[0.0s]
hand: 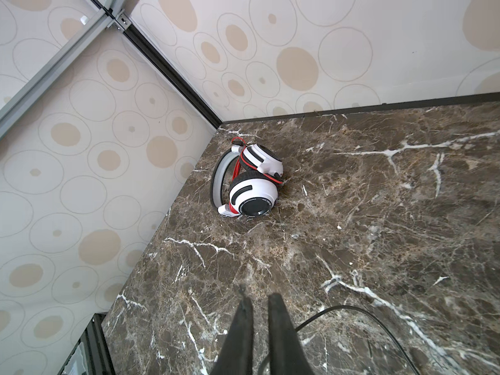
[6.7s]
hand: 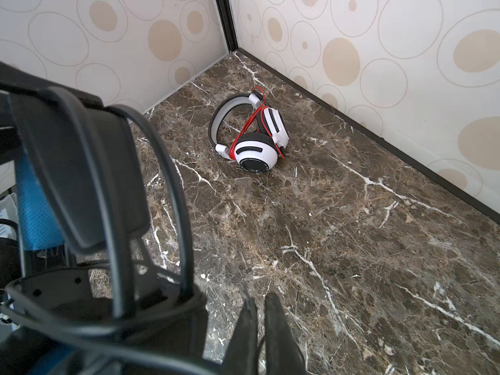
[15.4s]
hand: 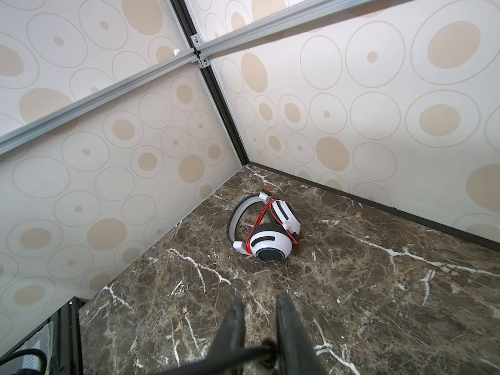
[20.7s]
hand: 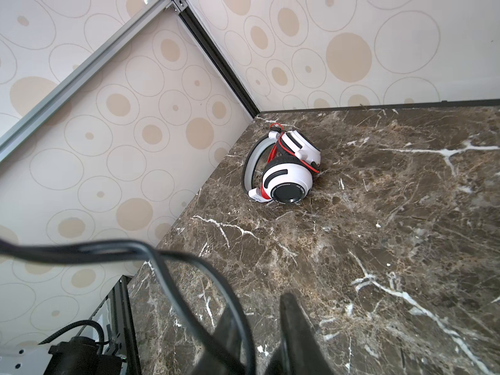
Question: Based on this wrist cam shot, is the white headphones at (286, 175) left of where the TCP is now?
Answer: no

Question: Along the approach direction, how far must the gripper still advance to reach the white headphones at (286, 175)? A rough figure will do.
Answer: about 283 millimetres

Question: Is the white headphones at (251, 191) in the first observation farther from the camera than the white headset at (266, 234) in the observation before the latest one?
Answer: no

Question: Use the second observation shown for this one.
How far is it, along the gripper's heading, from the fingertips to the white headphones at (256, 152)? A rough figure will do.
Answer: about 353 millimetres

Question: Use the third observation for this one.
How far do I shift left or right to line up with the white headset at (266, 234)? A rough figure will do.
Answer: 16 millimetres to the right

